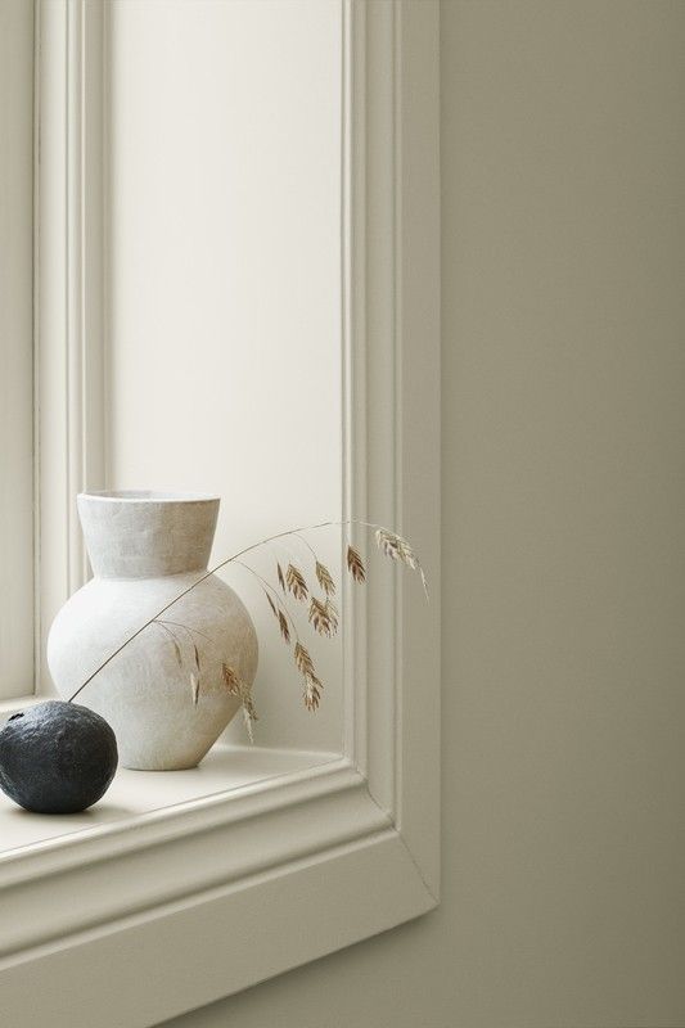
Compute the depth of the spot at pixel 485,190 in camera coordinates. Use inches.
Roughly 86.2 inches from the viewpoint.
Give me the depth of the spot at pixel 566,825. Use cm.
The spot at pixel 566,825 sits about 233.3 centimetres away.
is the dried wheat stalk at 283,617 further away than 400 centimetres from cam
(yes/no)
no
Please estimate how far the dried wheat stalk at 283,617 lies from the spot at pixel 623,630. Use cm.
Estimated: 60.4 centimetres.
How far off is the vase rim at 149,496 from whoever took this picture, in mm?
I'd say 2079 millimetres.
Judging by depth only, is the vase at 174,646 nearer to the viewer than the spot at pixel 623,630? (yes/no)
yes
